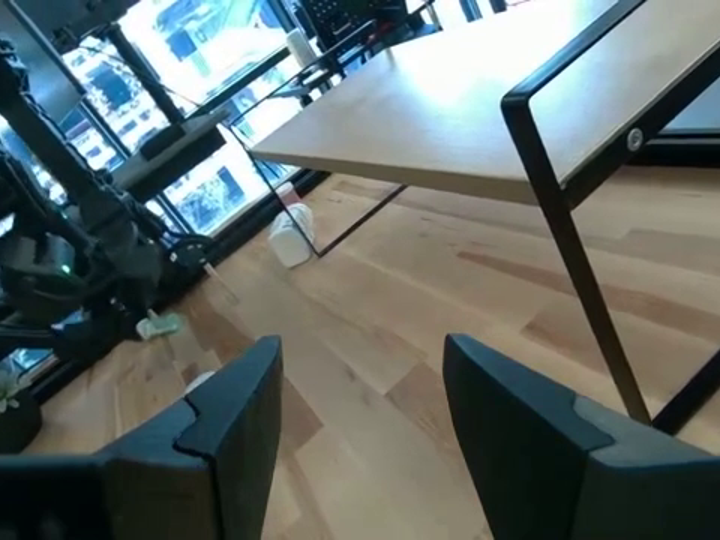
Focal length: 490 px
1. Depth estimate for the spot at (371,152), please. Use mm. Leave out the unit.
292
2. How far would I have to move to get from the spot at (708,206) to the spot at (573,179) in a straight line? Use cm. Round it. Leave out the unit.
24
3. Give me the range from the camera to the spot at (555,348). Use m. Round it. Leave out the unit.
0.31
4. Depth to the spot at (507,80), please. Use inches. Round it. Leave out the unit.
11
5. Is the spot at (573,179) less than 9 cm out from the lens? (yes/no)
No
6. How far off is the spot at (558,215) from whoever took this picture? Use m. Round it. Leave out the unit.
0.17
